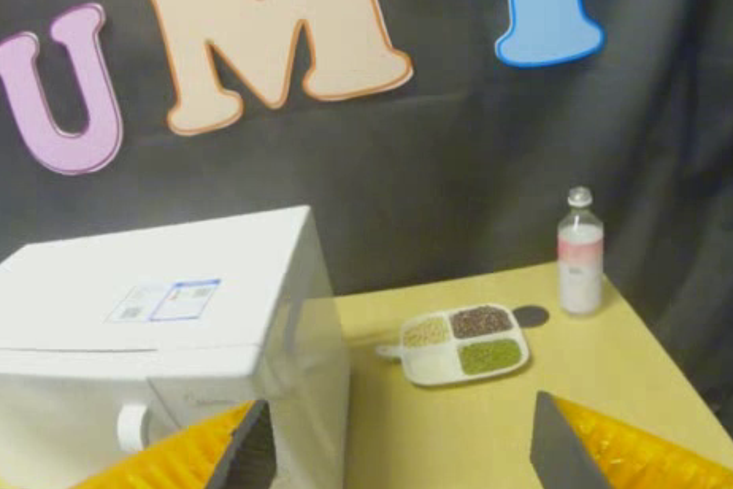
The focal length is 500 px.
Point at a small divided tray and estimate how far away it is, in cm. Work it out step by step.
Position in the image: (459, 345)
Endpoints: (388, 357), (523, 334)
Apparent size = sqrt((523 - 388)**2 + (357 - 334)**2) = 137 px
True size ~ 17.8 cm
Depth = focal length * true size / apparent size = 500 * 17.8 / 137 = 65.0 cm
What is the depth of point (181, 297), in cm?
37.9
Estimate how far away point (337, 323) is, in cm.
57.1
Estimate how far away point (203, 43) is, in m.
0.644
